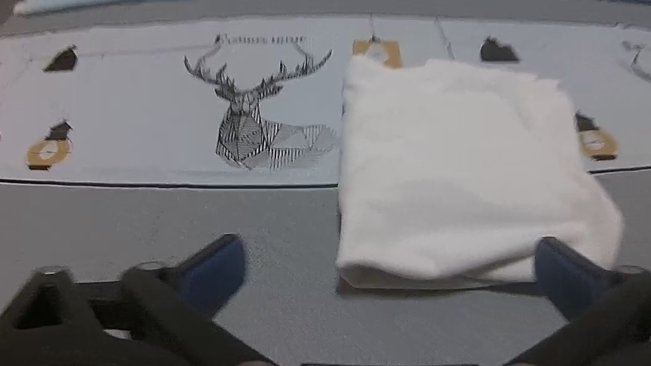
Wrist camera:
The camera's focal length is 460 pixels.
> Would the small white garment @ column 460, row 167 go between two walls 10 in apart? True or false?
true
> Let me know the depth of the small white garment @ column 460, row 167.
The camera is 369 mm from the small white garment @ column 460, row 167.
